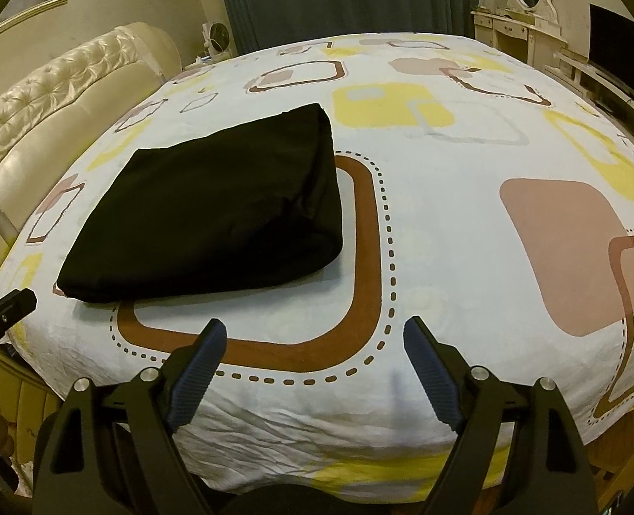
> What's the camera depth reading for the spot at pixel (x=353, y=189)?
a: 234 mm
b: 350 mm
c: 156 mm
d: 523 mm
a
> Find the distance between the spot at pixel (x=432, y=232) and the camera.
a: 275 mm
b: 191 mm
b
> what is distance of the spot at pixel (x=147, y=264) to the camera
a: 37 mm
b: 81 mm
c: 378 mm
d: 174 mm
d
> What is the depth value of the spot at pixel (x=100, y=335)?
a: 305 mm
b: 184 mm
b
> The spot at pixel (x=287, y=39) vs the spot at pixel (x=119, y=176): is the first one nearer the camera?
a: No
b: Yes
a
